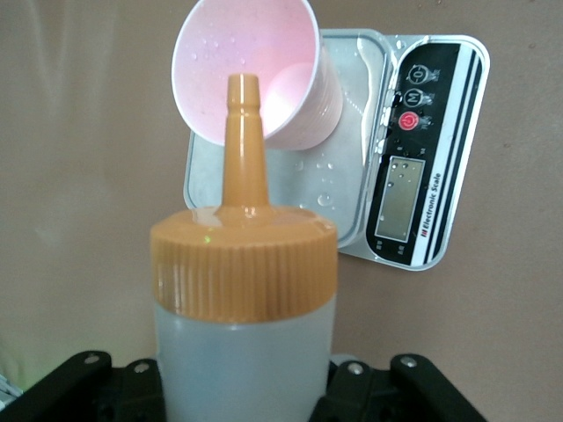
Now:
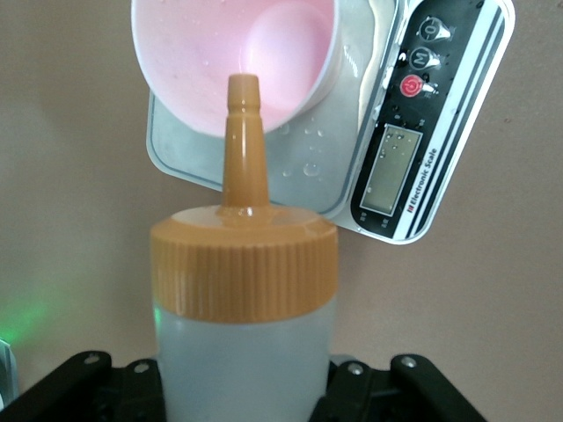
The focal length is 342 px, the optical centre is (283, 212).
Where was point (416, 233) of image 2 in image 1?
[433, 257]
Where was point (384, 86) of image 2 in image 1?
[385, 124]
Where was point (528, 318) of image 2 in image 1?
out of view
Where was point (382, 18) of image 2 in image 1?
[373, 67]
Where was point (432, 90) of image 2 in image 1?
[427, 122]
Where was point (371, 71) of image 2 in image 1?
[370, 110]
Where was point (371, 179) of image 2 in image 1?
[383, 208]
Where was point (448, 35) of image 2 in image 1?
[434, 77]
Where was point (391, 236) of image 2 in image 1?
[408, 263]
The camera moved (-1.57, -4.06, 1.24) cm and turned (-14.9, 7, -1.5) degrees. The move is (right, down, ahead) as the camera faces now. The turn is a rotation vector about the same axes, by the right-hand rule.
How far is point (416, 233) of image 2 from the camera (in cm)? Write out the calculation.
Same point in image 1: (433, 257)
Lens distortion: small
Corrected for the turn = (433, 257) rotated by (14.9, -7, 1.5) degrees = (385, 171)
Disparity in y = 171 - 233 = -62 px
Pixels from centre = 171 - 212 = -41 px
Depth = (focal length × move down - pixels from centre × move ahead) / disparity = (342 × (-4.06) - (-41) × 1.24) / (-62) = (-1388.52 - (-50.84)) / (-62) = -1337.68 / (-62) = 21.6 cm
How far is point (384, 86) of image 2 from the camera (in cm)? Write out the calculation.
Same point in image 1: (385, 124)
Lens distortion: small
Corrected for the turn = (385, 124) rotated by (14.9, -7, 1.5) degrees = (353, 27)
Disparity in y = 27 - 86 = -59 px
Pixels from centre = 27 - 212 = -185 px
Depth = (focal length × move down - pixels from centre × move ahead) / disparity = (342 × (-4.06) - (-185) × 1.24) / (-59) = (-1388.52 - (-229.4)) / (-59) = -1159.12 / (-59) = 19.6 cm
